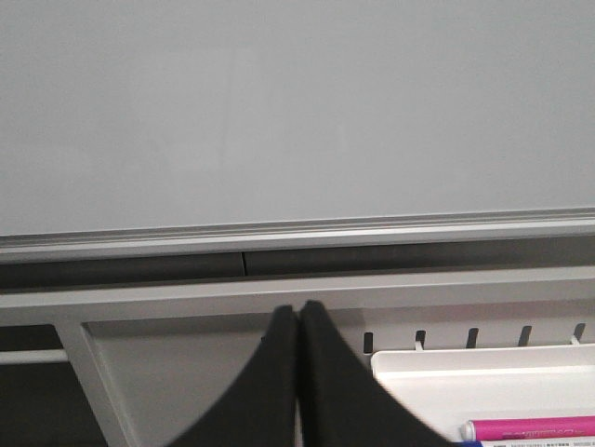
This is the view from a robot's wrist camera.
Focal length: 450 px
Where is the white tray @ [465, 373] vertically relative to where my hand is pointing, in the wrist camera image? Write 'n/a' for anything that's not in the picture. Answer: down: 0.180 metres
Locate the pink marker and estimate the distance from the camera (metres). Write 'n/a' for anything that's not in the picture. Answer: [529, 430], 0.326 metres
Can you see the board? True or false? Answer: true
